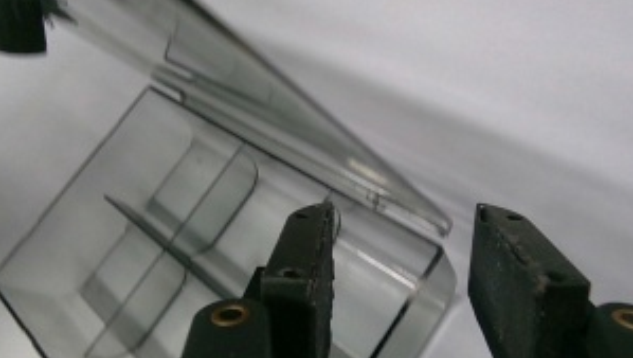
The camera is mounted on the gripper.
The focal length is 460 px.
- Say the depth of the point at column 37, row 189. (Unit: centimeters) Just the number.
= 33.2
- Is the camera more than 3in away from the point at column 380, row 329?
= yes
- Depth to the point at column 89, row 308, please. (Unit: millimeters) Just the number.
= 258
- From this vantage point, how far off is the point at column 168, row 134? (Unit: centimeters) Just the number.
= 26.6
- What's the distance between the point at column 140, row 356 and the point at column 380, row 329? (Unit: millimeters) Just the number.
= 123
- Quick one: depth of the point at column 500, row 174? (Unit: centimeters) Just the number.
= 19.3
